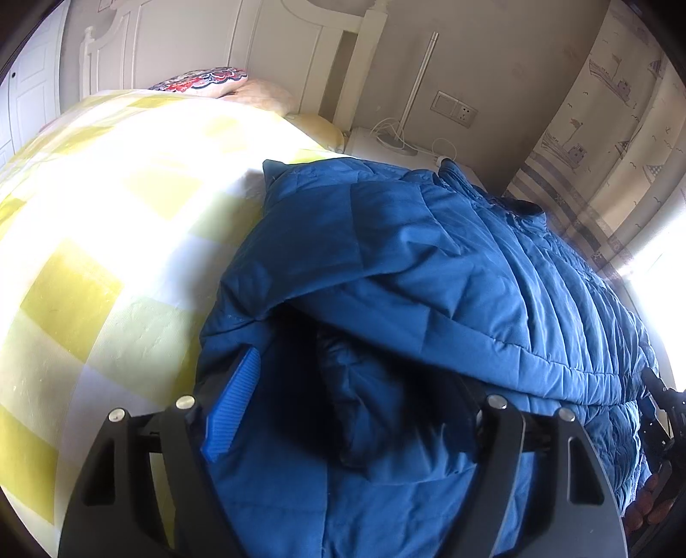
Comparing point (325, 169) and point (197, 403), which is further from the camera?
point (325, 169)

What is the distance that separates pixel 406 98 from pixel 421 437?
98.1 centimetres

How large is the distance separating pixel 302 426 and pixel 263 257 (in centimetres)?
7.4

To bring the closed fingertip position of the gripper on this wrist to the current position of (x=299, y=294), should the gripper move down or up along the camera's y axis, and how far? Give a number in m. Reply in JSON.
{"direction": "up", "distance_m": 0.031}

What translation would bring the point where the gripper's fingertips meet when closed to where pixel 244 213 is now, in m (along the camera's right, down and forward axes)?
(-0.075, -0.089, 0.059)

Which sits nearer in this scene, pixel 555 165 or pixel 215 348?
pixel 215 348

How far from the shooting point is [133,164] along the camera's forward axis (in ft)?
0.484

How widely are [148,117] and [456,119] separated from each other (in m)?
0.956

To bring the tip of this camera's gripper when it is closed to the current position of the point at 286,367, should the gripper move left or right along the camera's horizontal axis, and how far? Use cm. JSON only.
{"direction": "left", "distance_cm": 2.5}

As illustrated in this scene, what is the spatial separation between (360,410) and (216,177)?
0.712ft

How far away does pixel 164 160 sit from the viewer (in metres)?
0.170

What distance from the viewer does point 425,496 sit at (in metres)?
0.084

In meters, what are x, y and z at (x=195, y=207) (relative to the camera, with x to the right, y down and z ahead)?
(-0.116, -0.060, 0.179)

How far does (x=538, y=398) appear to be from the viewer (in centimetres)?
9.6

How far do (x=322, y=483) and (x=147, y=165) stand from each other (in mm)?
244

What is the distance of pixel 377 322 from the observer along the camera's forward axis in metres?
0.092

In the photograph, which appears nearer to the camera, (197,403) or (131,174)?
(197,403)

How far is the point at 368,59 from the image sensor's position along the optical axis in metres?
0.628

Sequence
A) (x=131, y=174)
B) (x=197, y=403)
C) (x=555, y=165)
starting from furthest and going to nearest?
(x=555, y=165) > (x=131, y=174) > (x=197, y=403)

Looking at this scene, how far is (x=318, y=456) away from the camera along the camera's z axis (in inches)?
3.63

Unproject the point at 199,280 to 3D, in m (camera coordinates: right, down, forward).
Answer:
(-0.087, -0.002, 0.144)

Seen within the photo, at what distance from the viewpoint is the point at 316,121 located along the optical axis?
0.744 metres

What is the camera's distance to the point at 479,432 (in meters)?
0.063

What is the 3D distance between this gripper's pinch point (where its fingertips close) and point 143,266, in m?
0.136

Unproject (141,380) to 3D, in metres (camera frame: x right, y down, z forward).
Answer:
(-0.100, 0.048, 0.098)

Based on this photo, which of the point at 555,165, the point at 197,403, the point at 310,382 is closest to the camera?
the point at 197,403

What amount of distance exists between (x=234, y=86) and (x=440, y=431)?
33.83 inches
